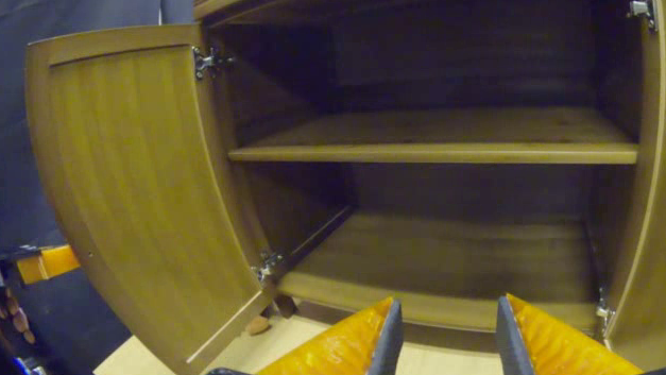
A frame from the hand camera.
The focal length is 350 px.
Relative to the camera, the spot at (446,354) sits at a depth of 20 in.
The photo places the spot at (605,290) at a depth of 13 in.
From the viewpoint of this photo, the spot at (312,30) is 25 in away.
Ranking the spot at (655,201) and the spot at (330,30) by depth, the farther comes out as the spot at (330,30).
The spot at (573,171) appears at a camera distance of 21 in.
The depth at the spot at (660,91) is 7 in.
